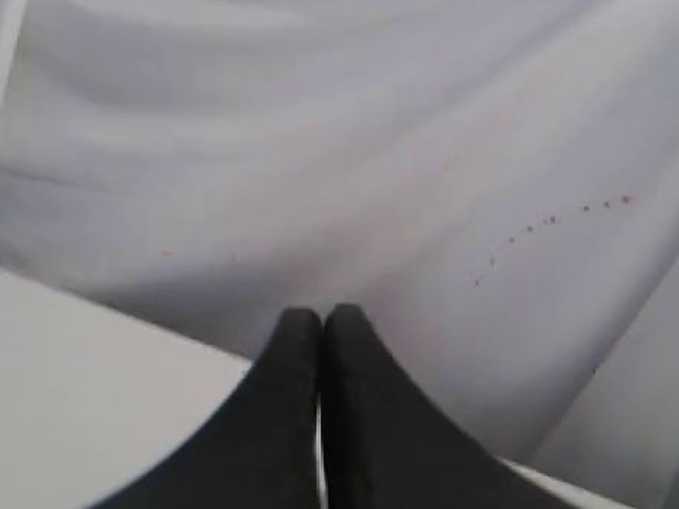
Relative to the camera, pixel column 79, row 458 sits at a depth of 52.4 cm.
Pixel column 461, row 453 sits 7.7 cm from the camera.
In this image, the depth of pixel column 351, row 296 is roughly 93.2 cm.
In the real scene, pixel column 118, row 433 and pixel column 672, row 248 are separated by 71.8 cm, point to point.
